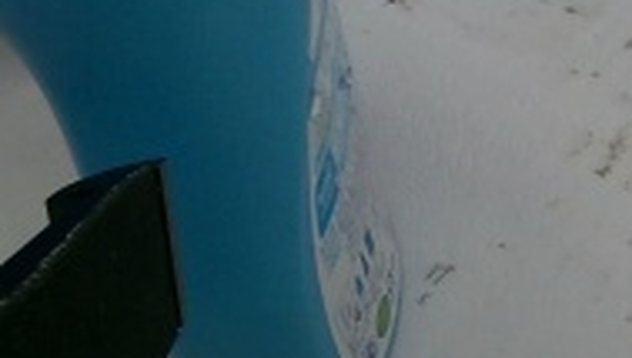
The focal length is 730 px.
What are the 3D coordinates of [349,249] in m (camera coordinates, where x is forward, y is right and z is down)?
(0.160, 0.008, 0.015)

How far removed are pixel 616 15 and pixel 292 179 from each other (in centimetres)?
20.2

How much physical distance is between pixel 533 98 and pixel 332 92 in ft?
0.437

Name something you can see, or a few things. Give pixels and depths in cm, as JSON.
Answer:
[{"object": "bottle", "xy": [185, 75], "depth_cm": 11.2}]

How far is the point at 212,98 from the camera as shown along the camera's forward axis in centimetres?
11.6

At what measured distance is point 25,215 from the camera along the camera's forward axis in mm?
268

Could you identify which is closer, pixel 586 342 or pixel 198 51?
pixel 198 51

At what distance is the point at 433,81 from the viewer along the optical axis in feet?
0.892

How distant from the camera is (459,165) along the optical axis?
0.241m

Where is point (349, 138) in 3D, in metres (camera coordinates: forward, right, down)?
(0.161, 0.008, -0.009)

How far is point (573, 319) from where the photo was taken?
195mm

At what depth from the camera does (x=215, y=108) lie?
0.383ft

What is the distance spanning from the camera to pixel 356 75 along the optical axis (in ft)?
0.933

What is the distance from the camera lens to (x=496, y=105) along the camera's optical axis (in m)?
0.257

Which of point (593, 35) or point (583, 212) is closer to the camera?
point (583, 212)

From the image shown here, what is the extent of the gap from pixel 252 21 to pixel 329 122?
0.035 meters

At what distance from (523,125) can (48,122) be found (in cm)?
18.2

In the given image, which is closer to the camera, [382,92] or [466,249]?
[466,249]
